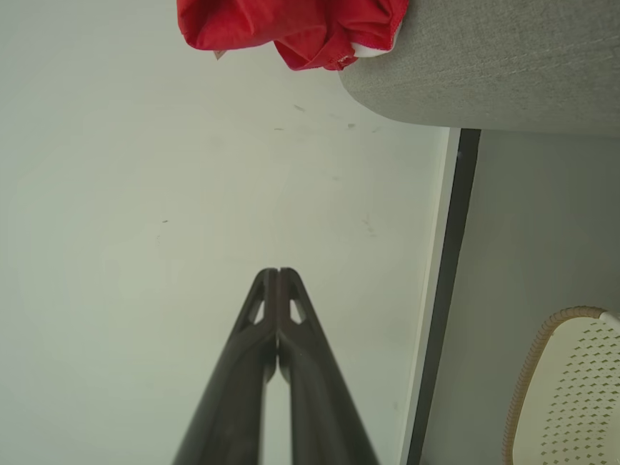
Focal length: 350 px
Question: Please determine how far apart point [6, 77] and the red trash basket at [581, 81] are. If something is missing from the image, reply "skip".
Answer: skip

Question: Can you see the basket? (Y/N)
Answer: Y

